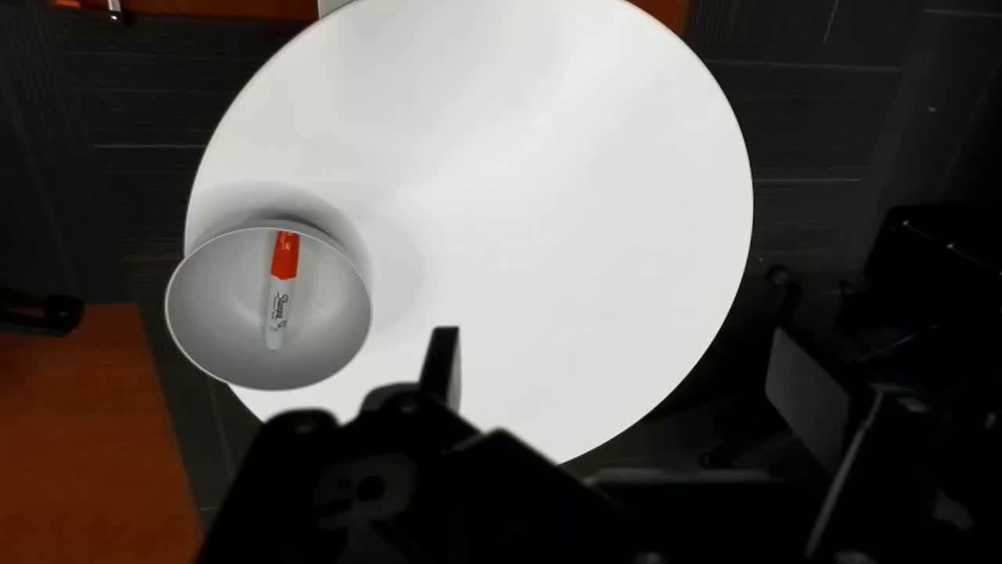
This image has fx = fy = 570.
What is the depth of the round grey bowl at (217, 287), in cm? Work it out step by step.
Real span ~ 16.0 cm
Opposite edges: (245, 225), (290, 389)
Span in the image = sqrt((290 - 245)**2 + (389 - 225)**2) = 170 px
Distance from the camera = focal length * real span / span in the image = 570 * 16.0 / 170 = 53.6 cm
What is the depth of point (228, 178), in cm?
51.0
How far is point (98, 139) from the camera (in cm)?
112.9
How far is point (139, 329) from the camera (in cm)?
134.4
